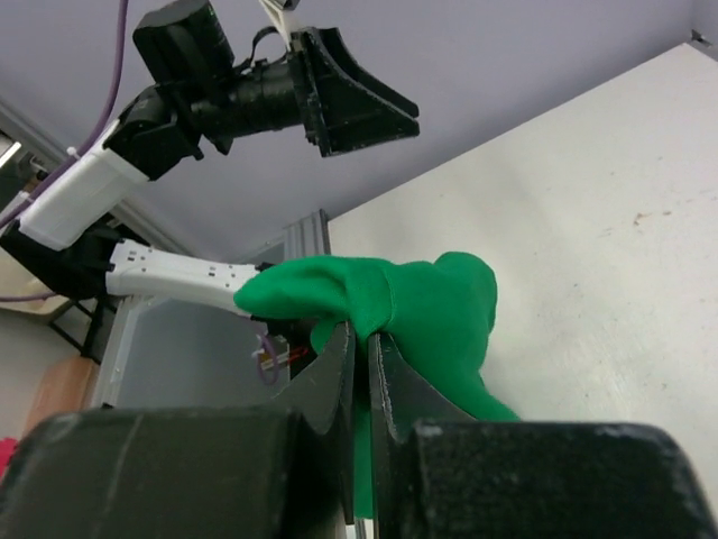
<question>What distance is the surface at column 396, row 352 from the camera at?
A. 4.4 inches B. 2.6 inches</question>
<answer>A. 4.4 inches</answer>
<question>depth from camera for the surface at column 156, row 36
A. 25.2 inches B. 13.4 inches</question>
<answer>B. 13.4 inches</answer>
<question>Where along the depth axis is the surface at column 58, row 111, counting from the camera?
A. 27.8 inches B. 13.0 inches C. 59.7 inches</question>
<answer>A. 27.8 inches</answer>
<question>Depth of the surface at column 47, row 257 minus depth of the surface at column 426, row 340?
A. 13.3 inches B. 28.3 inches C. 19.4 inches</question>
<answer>A. 13.3 inches</answer>
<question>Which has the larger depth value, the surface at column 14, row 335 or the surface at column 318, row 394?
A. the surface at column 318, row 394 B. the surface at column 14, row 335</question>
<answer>B. the surface at column 14, row 335</answer>
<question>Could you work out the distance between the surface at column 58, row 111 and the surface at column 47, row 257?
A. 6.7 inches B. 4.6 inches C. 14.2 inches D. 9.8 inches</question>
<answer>C. 14.2 inches</answer>
